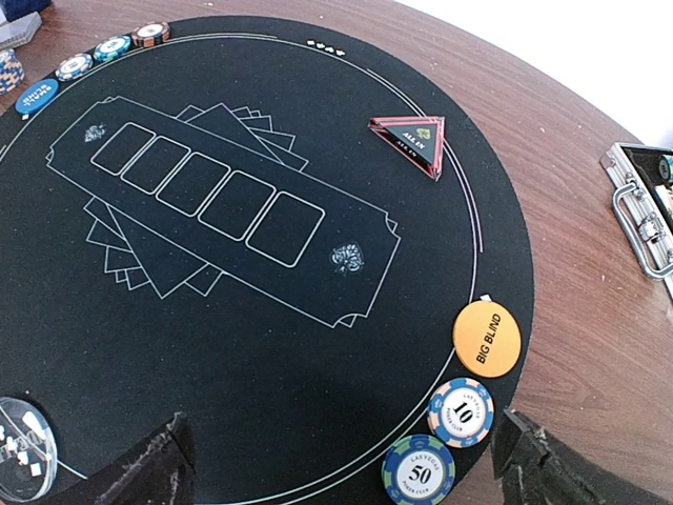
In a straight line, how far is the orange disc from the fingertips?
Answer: 14.0cm
